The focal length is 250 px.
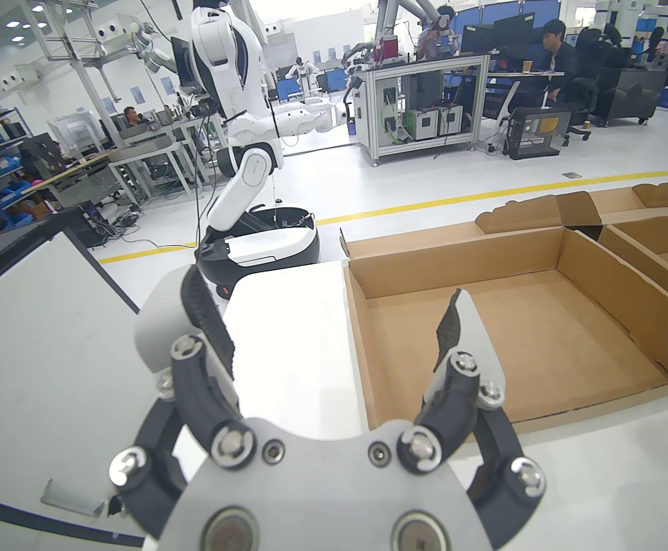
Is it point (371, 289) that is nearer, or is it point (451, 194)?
point (371, 289)

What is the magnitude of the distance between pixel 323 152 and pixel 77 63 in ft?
11.350

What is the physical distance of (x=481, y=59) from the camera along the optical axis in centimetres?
224.1

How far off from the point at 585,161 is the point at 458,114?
1.311 m

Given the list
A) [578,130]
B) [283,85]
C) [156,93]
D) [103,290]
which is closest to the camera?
[103,290]

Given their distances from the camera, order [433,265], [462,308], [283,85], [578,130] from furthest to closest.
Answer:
[283,85]
[578,130]
[433,265]
[462,308]

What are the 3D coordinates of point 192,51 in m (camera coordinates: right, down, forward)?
(-0.469, -0.795, 0.816)

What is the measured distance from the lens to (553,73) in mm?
2084

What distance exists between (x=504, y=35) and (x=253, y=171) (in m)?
2.853

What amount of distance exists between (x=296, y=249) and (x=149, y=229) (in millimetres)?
2204

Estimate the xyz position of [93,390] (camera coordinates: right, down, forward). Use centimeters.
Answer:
(-37.0, 17.7, 37.2)

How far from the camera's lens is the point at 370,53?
2.606 m

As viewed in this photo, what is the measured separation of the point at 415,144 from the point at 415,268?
291.7 centimetres

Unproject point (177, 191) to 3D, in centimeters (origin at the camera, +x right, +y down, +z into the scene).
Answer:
(-204.2, -120.1, 335.2)

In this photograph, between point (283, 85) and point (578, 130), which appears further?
point (283, 85)

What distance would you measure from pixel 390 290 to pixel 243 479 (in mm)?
348

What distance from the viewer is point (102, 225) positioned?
265.2cm

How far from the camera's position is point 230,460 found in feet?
0.168

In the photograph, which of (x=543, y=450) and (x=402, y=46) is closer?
(x=543, y=450)

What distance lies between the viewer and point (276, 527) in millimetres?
43

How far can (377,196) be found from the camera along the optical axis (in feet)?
7.456

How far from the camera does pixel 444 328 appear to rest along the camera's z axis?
4.69 inches

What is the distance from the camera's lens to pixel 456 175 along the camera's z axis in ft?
7.626
